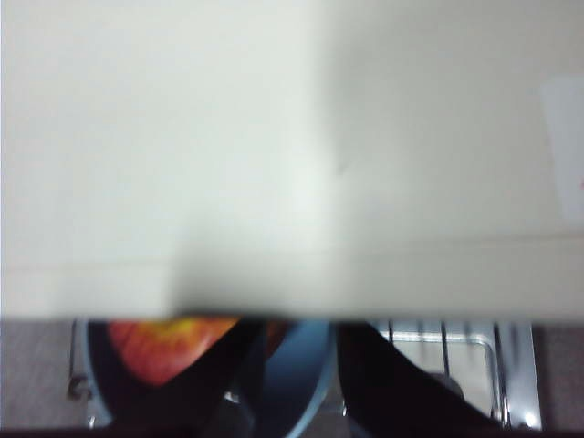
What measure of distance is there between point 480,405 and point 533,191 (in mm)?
192

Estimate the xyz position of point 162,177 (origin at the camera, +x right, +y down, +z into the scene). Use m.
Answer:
(-0.036, -0.011, 0.108)

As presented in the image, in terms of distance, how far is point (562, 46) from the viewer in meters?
0.084

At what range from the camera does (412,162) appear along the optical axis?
0.300ft

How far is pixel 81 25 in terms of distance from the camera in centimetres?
11.3

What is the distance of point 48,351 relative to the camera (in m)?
0.377

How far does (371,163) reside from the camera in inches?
3.68

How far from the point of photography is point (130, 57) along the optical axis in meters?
0.109

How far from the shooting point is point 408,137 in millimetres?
92

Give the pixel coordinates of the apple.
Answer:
(165, 347)

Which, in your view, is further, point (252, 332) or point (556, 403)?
point (556, 403)

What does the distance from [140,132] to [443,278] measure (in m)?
0.084

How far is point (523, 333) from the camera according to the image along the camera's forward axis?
230 millimetres

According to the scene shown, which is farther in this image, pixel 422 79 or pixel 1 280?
pixel 1 280

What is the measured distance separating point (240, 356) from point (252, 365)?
11 millimetres

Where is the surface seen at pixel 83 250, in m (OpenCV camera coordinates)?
(-0.059, 0.009, 0.114)

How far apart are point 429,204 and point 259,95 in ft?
0.157

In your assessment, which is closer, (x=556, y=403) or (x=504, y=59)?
(x=504, y=59)
